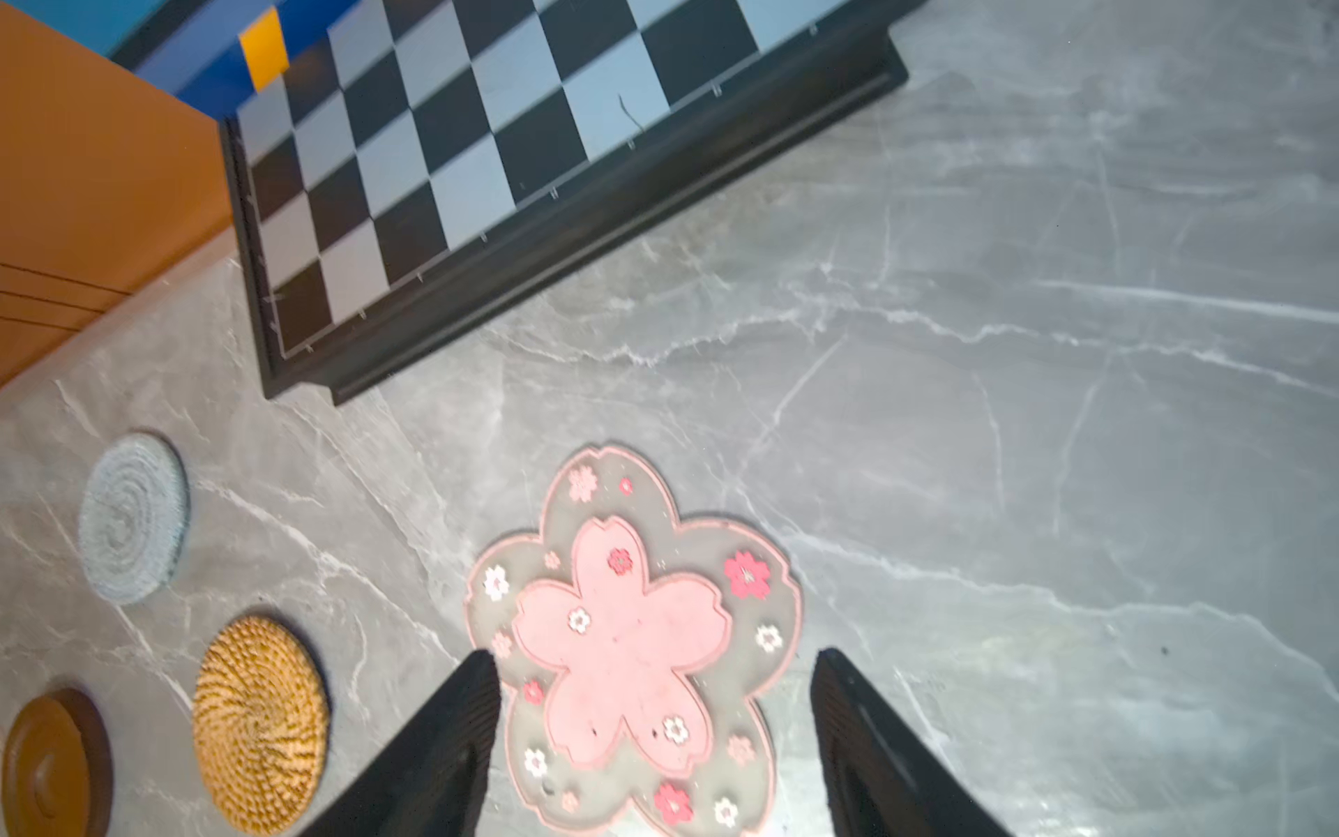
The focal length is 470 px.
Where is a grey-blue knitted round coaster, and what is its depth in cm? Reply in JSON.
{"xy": [137, 498], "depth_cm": 31.2}
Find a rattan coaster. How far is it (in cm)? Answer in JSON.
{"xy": [262, 713], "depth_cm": 26.2}
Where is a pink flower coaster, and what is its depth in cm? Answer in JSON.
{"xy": [634, 612], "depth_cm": 20.2}
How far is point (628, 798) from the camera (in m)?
0.197
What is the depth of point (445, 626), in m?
0.233
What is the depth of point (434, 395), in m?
0.247
